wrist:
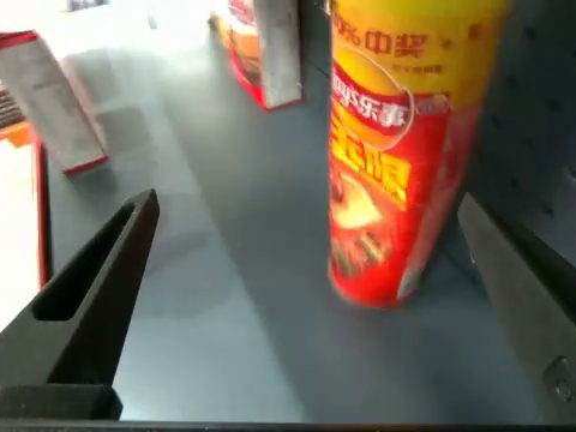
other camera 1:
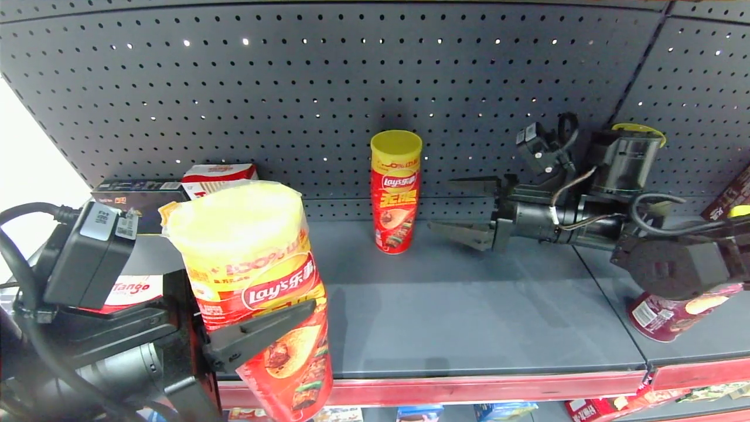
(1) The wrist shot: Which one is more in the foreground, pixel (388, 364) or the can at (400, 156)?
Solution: the can at (400, 156)
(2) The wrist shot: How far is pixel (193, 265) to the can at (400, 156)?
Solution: ~21.2 cm
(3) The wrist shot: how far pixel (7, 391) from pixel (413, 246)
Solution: ~21.5 cm
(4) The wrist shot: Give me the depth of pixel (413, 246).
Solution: ~23.9 cm
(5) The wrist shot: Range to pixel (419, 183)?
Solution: ~19.8 cm
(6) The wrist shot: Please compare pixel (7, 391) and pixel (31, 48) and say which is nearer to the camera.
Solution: pixel (7, 391)
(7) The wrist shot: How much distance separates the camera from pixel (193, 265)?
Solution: ~33.3 cm
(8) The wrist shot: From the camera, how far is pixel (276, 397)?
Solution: ~26.3 cm
